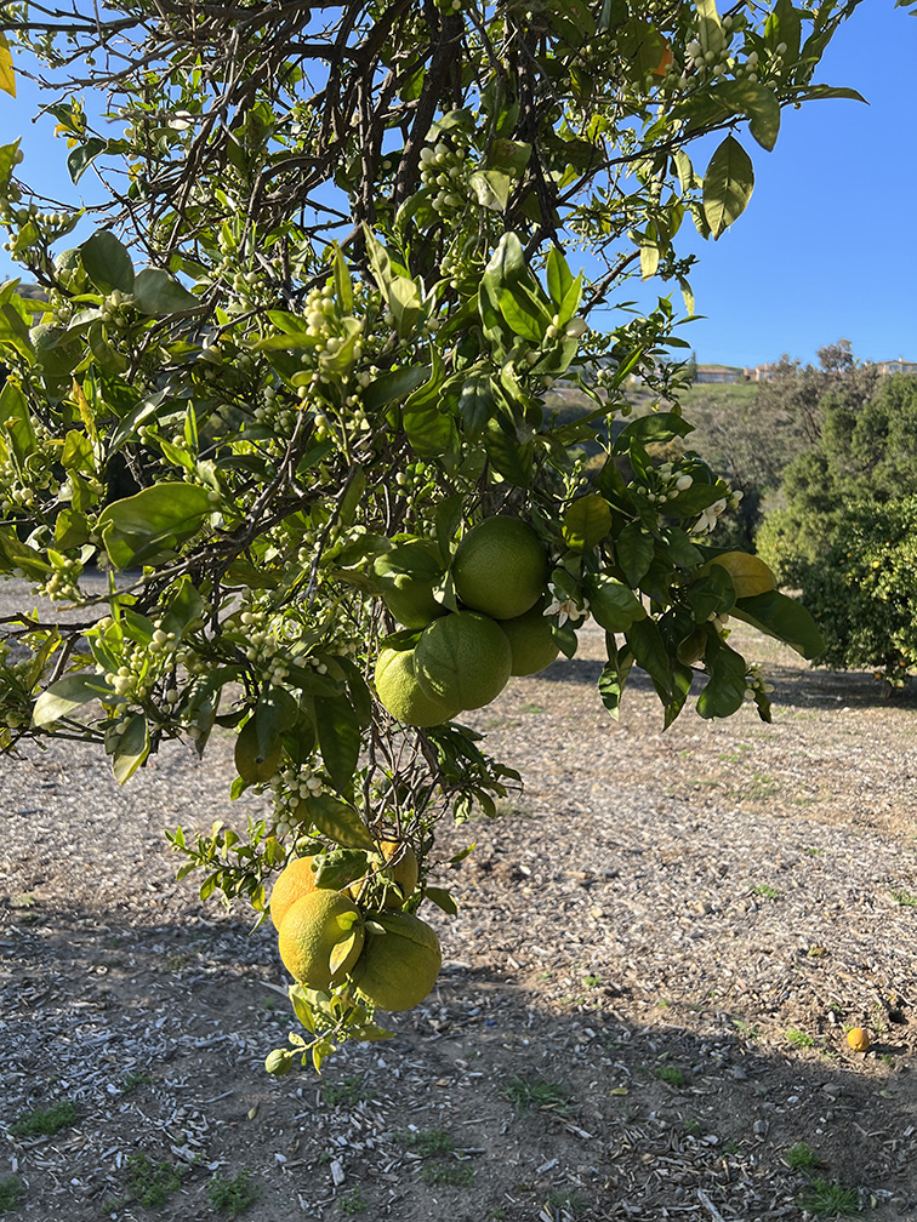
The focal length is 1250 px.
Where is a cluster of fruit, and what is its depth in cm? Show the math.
Location: (468, 631)
Opposite edges: (398, 719), (537, 536)
Apparent size = √((537 - 398)² + (719 - 536)²) = 230 px
Real size ≈ 17.7 cm
Distance = focal length · real size / apparent size = 1250 · 17.7 / 230 = 96.2 cm
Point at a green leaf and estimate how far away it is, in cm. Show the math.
Location: (152, 521)
Opposite edges: (106, 546), (208, 495)
Apparent size = √((208 - 106)² + (546 - 495)²) = 114 px
Real size ≈ 7.9 cm
Distance = focal length · real size / apparent size = 1250 · 7.9 / 114 = 86.6 cm
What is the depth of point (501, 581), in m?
0.939
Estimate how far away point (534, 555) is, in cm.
94.9
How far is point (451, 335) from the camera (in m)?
0.987
